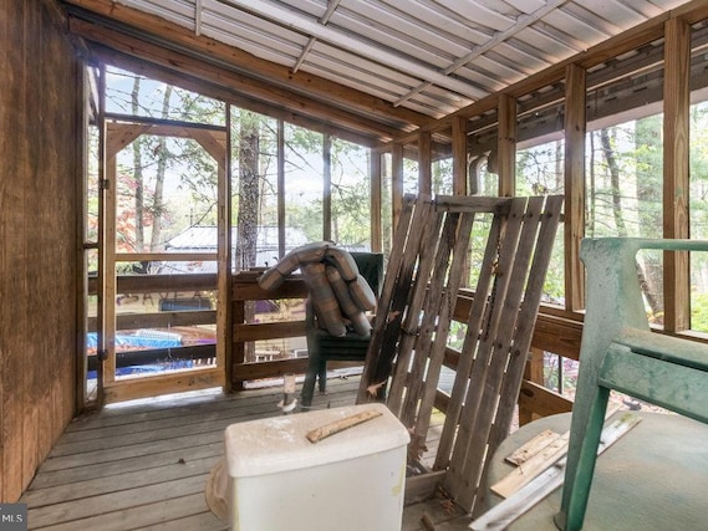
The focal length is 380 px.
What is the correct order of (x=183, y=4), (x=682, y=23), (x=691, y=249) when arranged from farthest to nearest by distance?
1. (x=183, y=4)
2. (x=682, y=23)
3. (x=691, y=249)

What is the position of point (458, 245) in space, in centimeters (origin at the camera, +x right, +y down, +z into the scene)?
(57, -11, 215)

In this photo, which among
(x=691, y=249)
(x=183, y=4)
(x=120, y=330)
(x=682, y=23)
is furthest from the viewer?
(x=120, y=330)

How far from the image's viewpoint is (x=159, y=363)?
11.0 feet

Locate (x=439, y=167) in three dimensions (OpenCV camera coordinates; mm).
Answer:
(752, -868, 3424)

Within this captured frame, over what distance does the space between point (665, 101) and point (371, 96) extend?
188cm

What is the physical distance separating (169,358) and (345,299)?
1.87 meters

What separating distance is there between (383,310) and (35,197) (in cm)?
200

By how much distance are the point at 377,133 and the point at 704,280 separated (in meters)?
2.58

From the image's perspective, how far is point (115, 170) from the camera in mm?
2833

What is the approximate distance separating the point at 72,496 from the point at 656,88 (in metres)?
3.59

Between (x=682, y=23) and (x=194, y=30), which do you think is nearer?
(x=682, y=23)

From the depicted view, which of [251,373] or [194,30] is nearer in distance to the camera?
[194,30]

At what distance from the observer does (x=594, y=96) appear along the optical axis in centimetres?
227

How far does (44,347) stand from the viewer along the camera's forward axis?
7.00 ft

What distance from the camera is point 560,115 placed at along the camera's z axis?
8.19ft

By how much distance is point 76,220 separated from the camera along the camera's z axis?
2685 millimetres

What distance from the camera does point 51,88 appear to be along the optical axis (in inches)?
87.0

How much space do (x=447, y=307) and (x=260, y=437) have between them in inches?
57.4

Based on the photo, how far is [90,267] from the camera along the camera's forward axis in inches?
119

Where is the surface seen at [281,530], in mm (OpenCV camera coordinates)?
(-147, 537, 775)

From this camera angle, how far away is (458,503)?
189 centimetres

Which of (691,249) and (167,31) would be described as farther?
(167,31)
